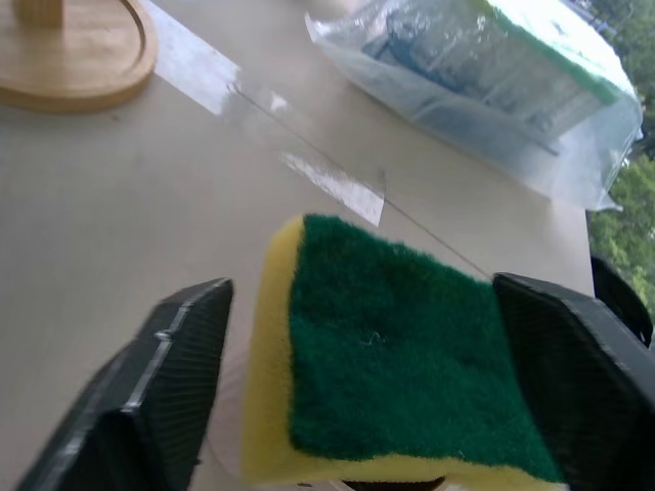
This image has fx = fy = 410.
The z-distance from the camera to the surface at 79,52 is 23.0 cm.
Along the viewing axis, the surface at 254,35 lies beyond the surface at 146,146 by 9.8 cm.
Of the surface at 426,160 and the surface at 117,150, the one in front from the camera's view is the surface at 117,150.
